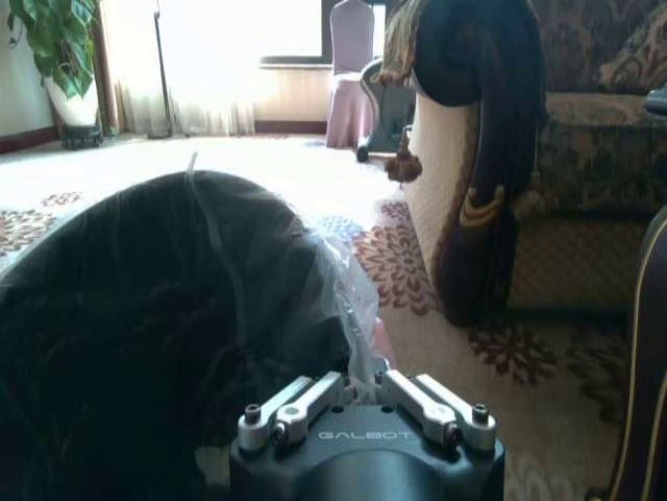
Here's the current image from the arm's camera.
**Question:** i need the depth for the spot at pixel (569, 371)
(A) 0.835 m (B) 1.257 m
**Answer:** (A) 0.835 m

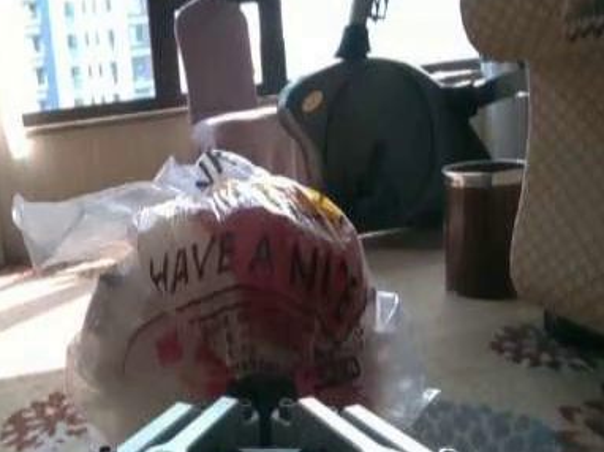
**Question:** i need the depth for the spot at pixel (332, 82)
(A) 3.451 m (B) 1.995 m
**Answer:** (B) 1.995 m

